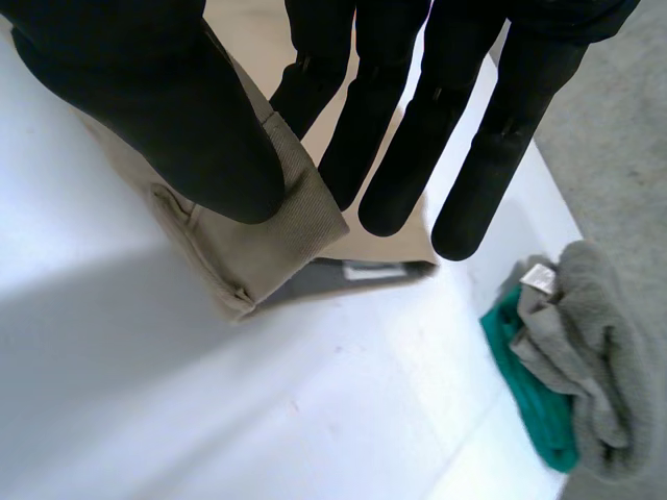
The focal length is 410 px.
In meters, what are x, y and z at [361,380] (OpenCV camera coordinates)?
(0.024, 0.103, 0.314)

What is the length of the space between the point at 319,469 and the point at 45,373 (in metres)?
0.172

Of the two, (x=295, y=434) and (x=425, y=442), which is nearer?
(x=295, y=434)

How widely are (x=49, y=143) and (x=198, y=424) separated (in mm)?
183

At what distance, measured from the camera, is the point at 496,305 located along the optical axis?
1.447ft

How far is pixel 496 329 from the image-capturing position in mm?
420

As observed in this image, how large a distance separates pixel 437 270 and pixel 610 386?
6.92 inches

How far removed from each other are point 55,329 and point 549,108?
757mm

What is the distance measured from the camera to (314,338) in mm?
301

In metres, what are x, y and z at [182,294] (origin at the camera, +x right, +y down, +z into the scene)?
(-0.090, 0.029, 0.252)

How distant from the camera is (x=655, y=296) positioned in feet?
2.202

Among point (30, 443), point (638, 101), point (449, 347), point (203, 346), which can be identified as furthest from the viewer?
point (638, 101)

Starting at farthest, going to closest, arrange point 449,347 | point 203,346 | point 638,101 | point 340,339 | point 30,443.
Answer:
point 638,101 → point 449,347 → point 340,339 → point 203,346 → point 30,443

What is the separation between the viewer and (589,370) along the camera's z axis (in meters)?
0.350

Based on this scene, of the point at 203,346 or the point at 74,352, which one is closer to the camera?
the point at 74,352

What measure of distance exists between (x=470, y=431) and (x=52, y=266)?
35.2 cm

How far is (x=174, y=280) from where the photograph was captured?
0.252 m

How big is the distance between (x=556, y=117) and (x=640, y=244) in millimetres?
250

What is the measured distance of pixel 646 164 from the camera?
2.052 ft

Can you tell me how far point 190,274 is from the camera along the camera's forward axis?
0.258 m

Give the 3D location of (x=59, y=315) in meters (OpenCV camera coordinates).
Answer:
(-0.139, 0.035, 0.210)

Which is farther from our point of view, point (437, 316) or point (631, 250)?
point (631, 250)

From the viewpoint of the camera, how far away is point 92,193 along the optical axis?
23.9 centimetres
